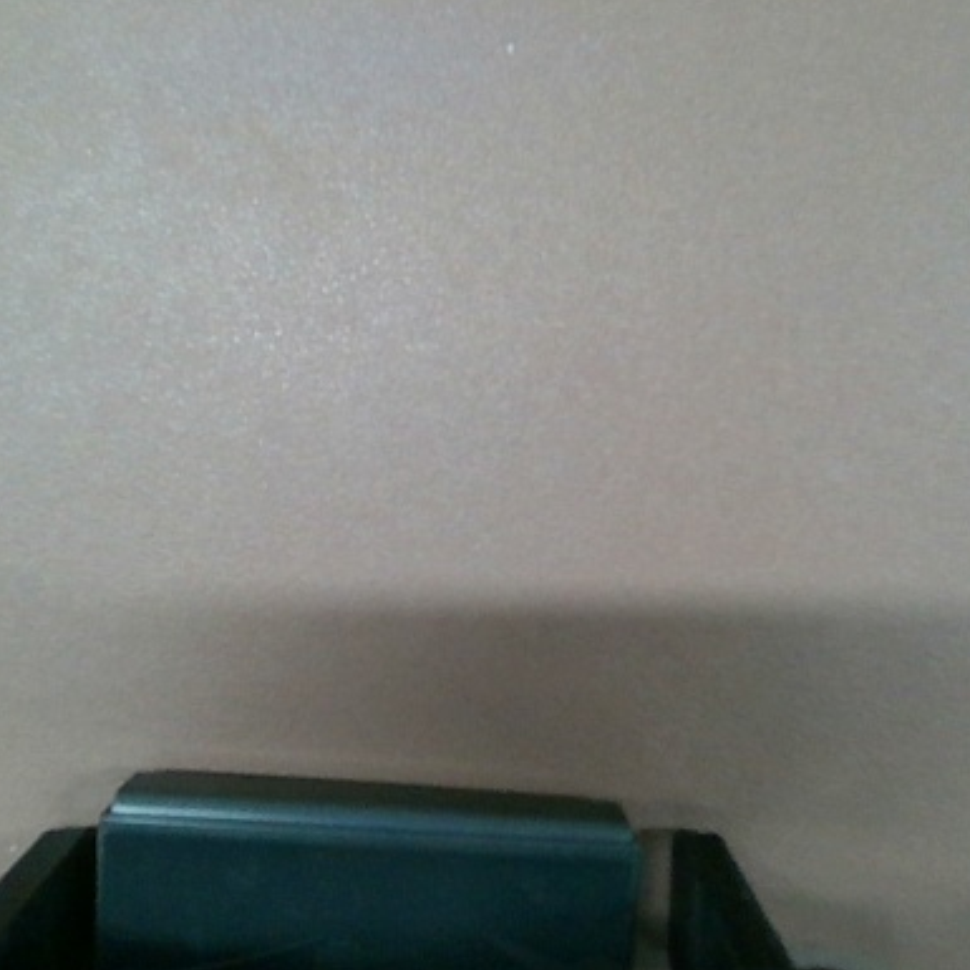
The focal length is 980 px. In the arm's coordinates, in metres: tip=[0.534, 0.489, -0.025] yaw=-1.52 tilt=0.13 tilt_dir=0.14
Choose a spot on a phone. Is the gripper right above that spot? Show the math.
Phone: pixel (361, 930)
Going straight down, the gripper lands at: (395, 855)
Offset right in the image: about -0.002 m
Offset up in the image: about 0.001 m
Image right, in the arm's axes = (cos(yaw), sin(yaw)) = (cos(-1.52), sin(-1.52)) = (0.051, -0.999)
Image up, in the arm's axes = (-sin(yaw), cos(yaw)) = (0.999, 0.051)
Move = offset right * image right + offset up * image up = -0.002 * (0.051, -0.999) + 0.001 * (0.999, 0.051) = (0.001, 0.002) m
New position = tip + move = (0.534, 0.489) + (0.001, 0.002) = (0.535, 0.491) m
Distance to move = sqrt(0.001^2 + 0.002^2) = 0.002 m
Lined up (within 0.02 m)? 0.002 < 0.02, so yes
